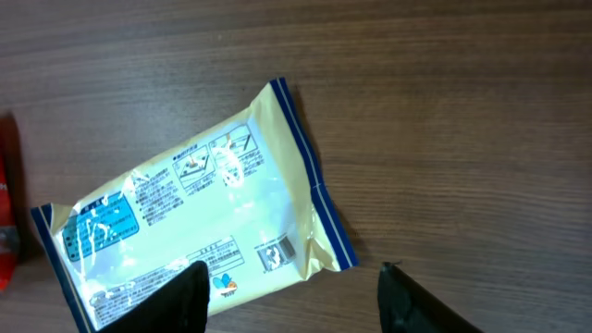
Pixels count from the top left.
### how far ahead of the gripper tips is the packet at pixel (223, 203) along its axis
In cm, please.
10.1 cm or so.

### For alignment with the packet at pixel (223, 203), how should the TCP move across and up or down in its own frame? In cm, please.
Move the gripper 4.8 cm to the left and 3.6 cm down.

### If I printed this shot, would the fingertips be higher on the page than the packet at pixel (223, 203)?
No.

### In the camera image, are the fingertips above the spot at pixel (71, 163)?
No.

